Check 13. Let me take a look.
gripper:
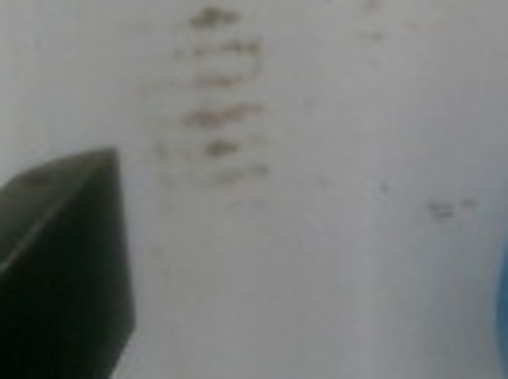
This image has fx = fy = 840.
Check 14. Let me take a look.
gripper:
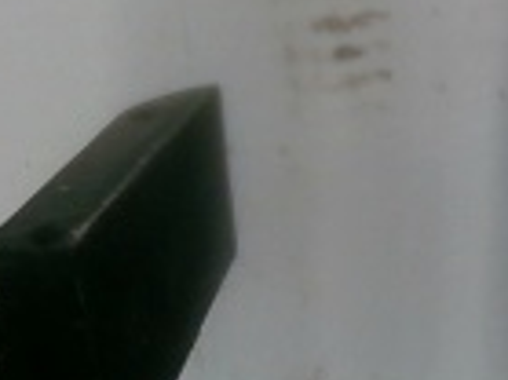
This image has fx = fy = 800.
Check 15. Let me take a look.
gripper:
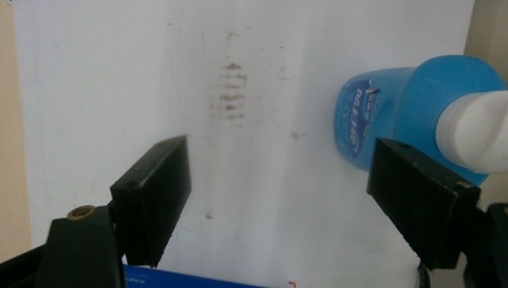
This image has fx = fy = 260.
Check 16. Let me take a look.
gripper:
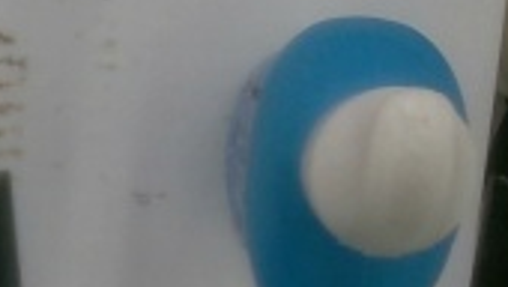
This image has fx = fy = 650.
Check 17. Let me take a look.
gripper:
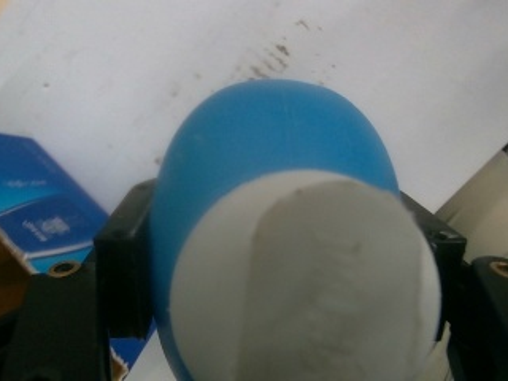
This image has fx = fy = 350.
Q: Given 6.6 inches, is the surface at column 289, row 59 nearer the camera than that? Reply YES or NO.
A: NO.
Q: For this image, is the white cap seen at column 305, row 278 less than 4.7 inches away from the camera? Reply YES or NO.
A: YES.
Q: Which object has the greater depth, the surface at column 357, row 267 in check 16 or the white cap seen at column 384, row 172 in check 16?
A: The surface at column 357, row 267 in check 16.
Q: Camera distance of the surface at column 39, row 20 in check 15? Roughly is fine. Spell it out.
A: Twelve inches.
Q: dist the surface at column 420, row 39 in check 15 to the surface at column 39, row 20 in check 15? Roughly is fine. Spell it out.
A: Seventeen inches.
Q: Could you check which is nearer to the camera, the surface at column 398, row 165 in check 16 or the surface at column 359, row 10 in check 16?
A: The surface at column 398, row 165 in check 16.
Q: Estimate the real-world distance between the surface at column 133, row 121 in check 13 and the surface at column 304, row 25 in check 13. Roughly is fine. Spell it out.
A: Three inches.
